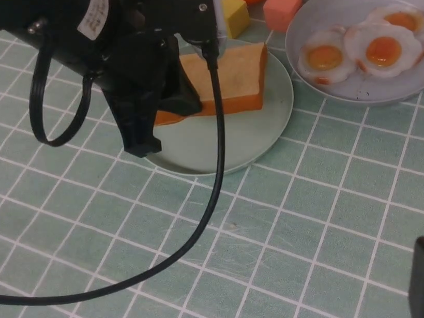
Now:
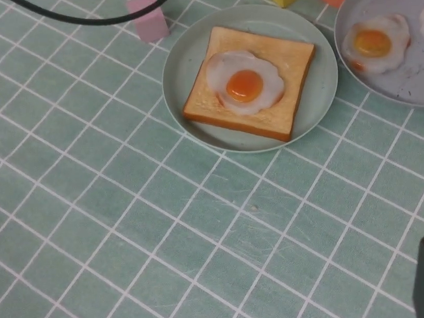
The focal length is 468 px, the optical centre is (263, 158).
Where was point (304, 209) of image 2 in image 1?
[281, 217]
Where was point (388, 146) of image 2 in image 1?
[352, 143]
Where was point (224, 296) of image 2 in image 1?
[215, 317]
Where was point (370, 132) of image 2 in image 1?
[332, 133]
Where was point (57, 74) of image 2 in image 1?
[26, 138]
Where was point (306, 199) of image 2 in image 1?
[282, 208]
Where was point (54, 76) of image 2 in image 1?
[23, 140]
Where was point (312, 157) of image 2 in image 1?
[281, 167]
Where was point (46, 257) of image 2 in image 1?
[33, 314]
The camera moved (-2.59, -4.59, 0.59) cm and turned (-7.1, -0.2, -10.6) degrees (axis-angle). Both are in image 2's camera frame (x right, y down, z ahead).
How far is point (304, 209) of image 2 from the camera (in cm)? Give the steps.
Same point in image 1: (281, 217)
Lens distortion: small
Without the rotation = (281, 217) rotated by (7.1, 0.2, 10.6) degrees = (277, 161)
Parallax in y = 161 - 209 = -48 px
Pixels from centre = 161 - 158 = 3 px
Depth = (focal length * move down - pixels from centre * move ahead) / parallax = (468 * (-4.59) - 3 * 0.59) / (-48) = (-2148.12 - 1.77) / (-48) = -2149.89 / (-48) = 44.8 cm
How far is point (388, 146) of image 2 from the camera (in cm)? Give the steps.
Same point in image 1: (352, 143)
Lens distortion: small
Without the rotation = (352, 143) rotated by (7.1, 0.2, 10.6) degrees = (361, 102)
Parallax in y = 102 - 146 = -44 px
Pixels from centre = 102 - 158 = -56 px
Depth = (focal length * move down - pixels from centre * move ahead) / parallax = (468 * (-4.59) - (-56) * 0.59) / (-44) = (-2148.12 - (-33.04)) / (-44) = -2115.08 / (-44) = 48.1 cm
